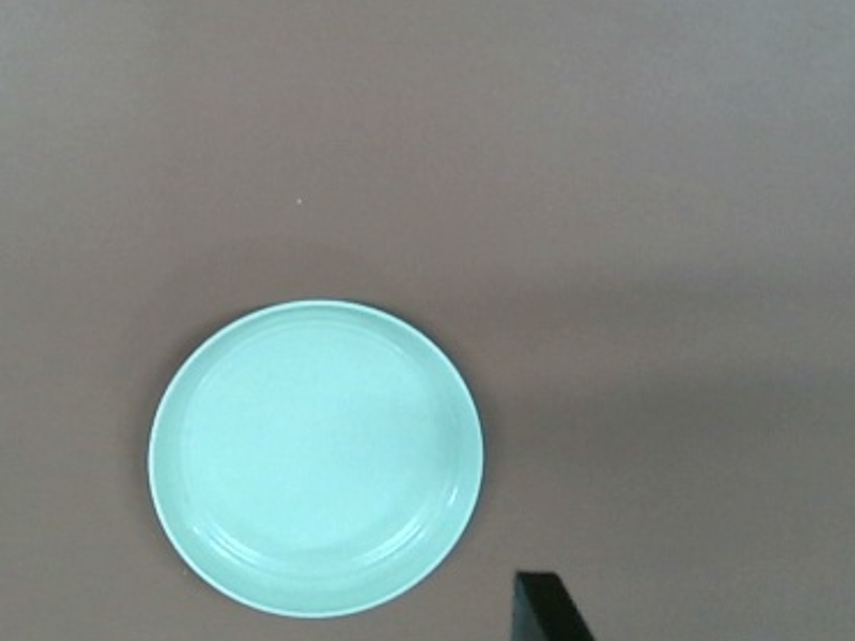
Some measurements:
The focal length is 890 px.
Straight-line range from the fingertips to the plate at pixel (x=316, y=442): 0.386 m.
